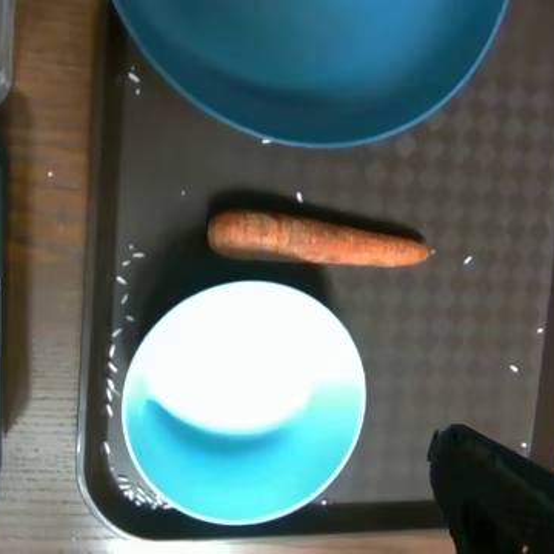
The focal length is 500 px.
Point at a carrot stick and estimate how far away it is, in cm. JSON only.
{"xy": [251, 236], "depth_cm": 25.3}
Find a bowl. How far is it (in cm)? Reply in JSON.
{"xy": [243, 390], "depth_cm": 28.3}
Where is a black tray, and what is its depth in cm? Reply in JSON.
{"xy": [487, 177], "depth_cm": 30.1}
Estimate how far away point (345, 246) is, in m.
0.27
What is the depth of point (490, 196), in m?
0.30
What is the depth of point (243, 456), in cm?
27.8
